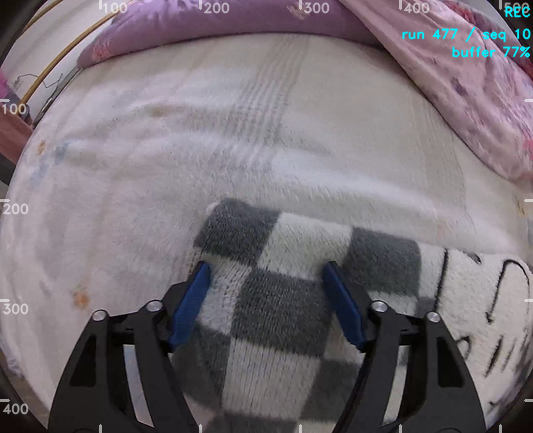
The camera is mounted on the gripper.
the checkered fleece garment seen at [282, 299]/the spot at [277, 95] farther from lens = the spot at [277, 95]
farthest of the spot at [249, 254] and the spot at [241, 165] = the spot at [241, 165]
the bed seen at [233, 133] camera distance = 0.171m
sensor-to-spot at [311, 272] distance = 0.127m
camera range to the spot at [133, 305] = 0.128m
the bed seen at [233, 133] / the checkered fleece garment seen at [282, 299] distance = 0.140m
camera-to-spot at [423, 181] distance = 0.149m
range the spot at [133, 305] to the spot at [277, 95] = 0.233m
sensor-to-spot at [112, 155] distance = 0.177m
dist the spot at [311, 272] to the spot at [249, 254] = 0.042m
